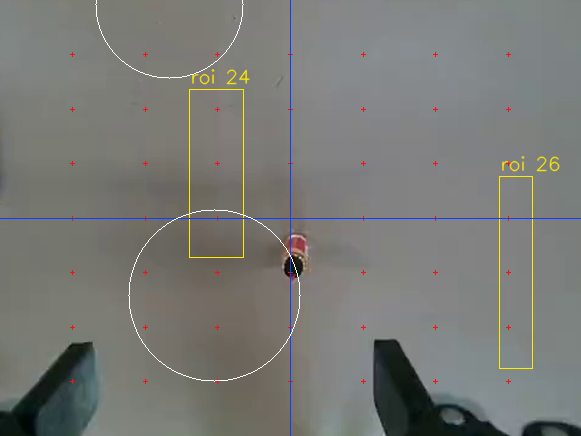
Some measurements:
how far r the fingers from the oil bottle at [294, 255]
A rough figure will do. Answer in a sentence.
The straight-line distance between the gripper tips and the oil bottle at [294, 255] is 417mm.

